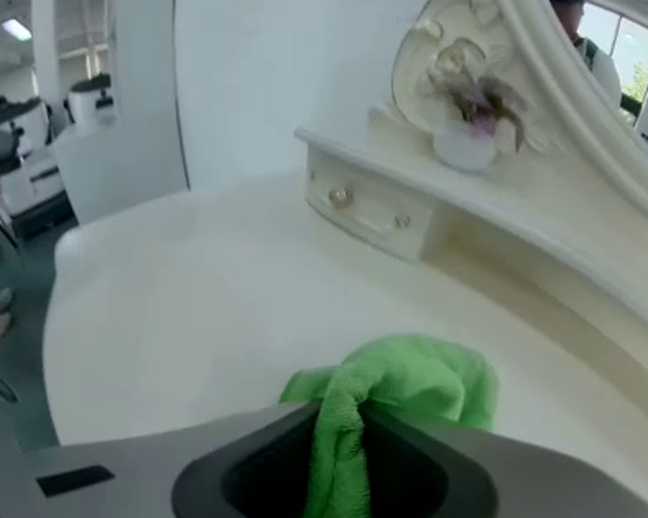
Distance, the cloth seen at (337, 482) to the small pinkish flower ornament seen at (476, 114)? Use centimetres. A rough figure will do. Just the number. 27
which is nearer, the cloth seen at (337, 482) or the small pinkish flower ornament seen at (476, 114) cloth
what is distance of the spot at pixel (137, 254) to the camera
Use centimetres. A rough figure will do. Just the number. 23
